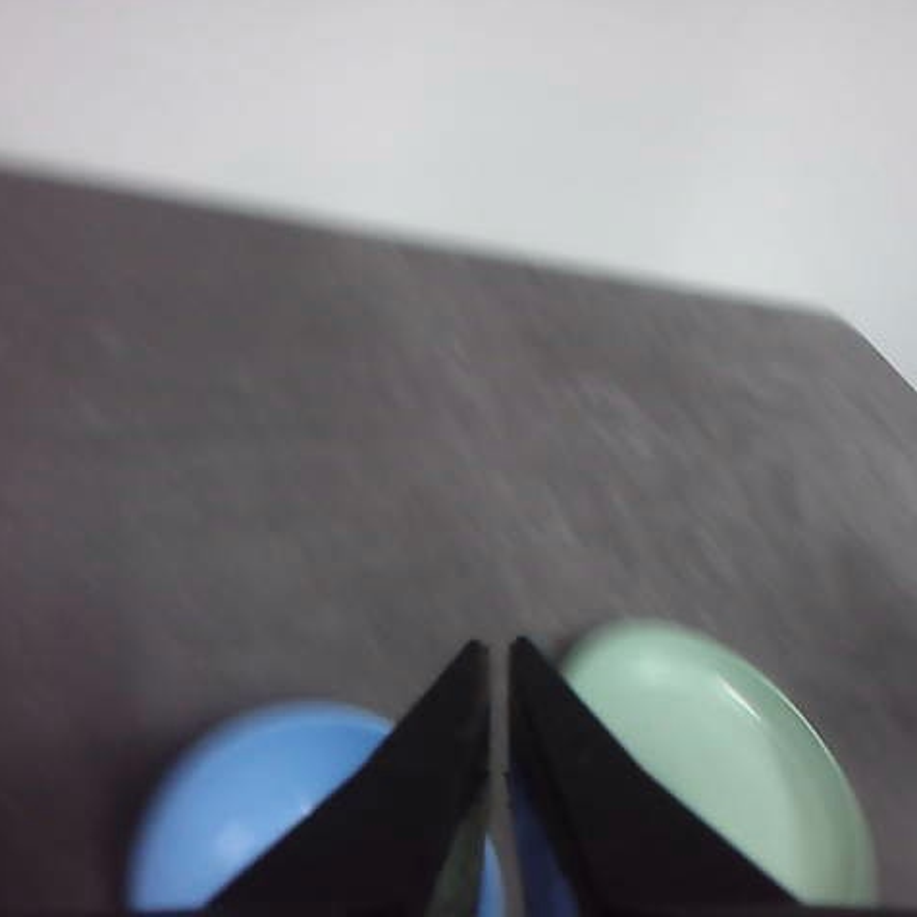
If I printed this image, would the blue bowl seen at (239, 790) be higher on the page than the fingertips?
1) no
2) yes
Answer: 1)
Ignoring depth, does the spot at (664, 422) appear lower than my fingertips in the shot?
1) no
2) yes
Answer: 1)
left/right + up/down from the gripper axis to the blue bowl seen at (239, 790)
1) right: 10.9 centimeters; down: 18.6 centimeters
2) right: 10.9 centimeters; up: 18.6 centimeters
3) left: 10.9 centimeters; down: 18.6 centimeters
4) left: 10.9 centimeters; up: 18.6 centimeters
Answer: 3)
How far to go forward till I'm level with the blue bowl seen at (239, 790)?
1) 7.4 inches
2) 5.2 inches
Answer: 1)
